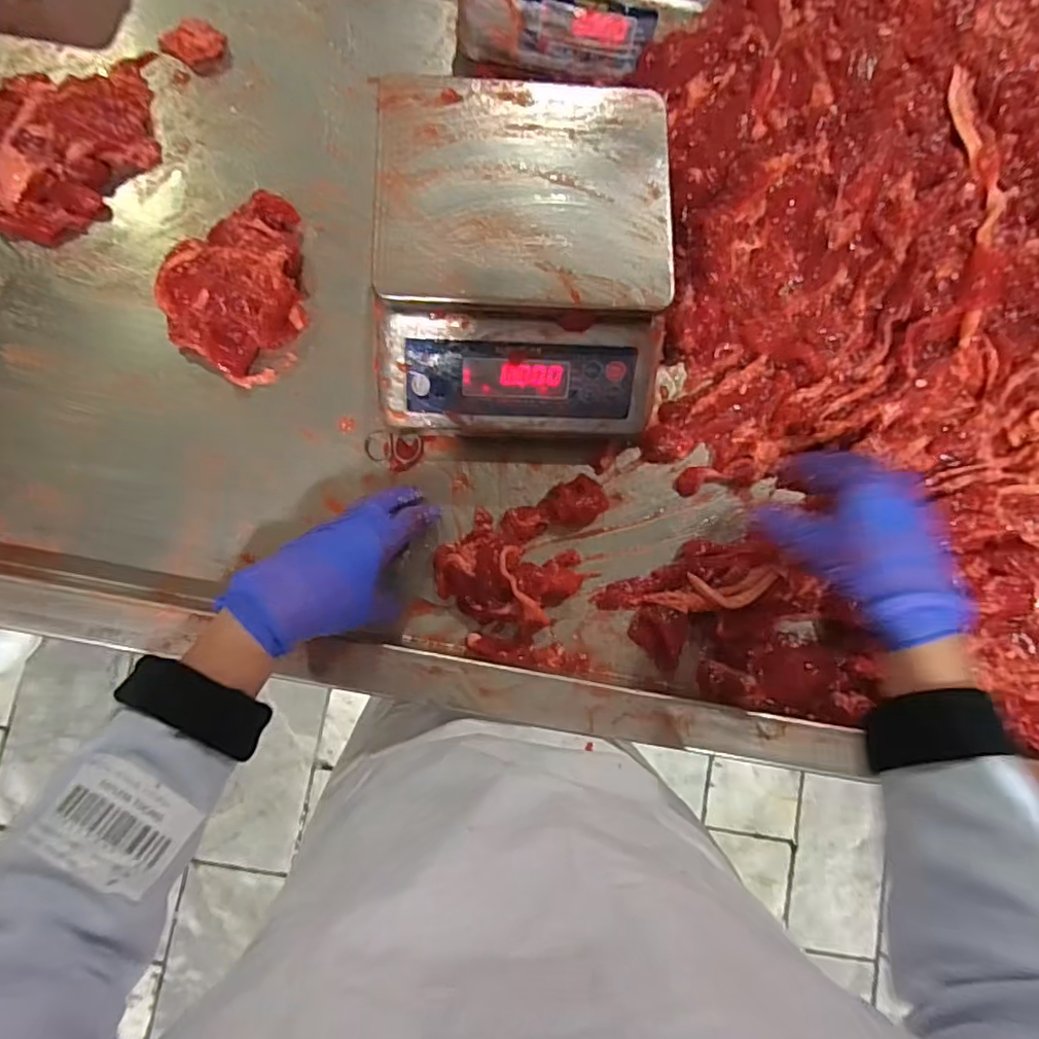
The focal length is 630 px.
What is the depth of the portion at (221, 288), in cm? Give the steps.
Edge pixels: (256, 190), (256, 385)
Physical size ≈ 16.7 cm
Size in pixels = 385 - 190 = 195 px
Depth = focal length · physical size / size in pixels = 630 · 16.7 / 195 = 54.0 cm
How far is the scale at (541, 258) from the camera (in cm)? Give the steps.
Edge pixels: (525, 81), (525, 438)
Physical size ≈ 29.6 cm
Size in pixels = 438 - 81 = 357 px
Depth = focal length · physical size / size in pixels = 630 · 29.6 / 357 = 52.2 cm
